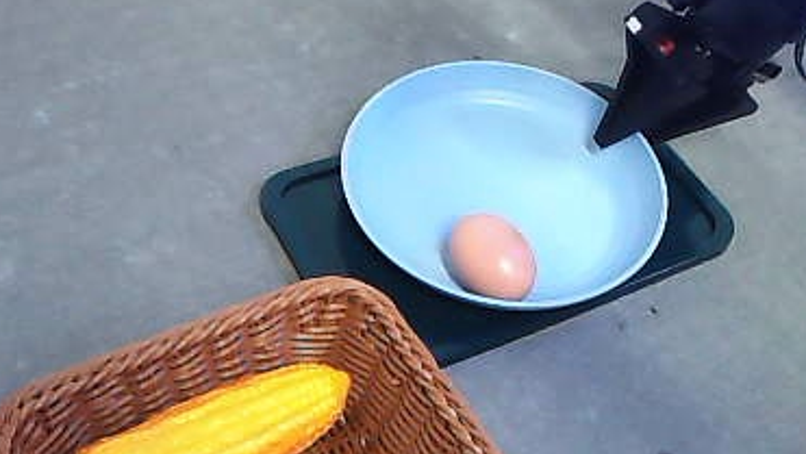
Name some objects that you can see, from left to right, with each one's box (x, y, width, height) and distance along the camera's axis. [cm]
- black tray: [261, 146, 473, 219]; 60.4 cm
- light blue plate: [341, 61, 326, 250]; 65.0 cm
- pink egg: [445, 213, 92, 87]; 55.2 cm

